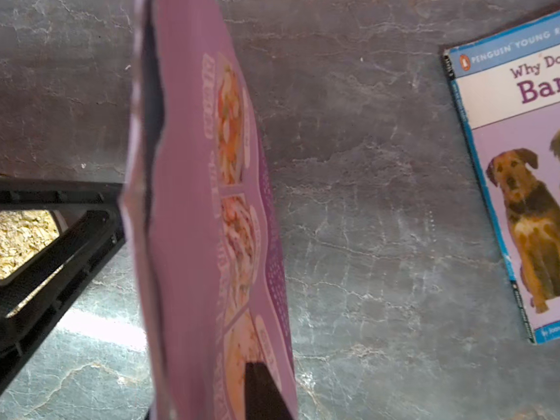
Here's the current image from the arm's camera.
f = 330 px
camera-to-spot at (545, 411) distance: 12 inches
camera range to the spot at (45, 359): 10 inches
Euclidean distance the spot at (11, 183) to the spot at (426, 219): 11 inches
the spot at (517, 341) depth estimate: 12 inches
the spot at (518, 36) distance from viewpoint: 12 inches
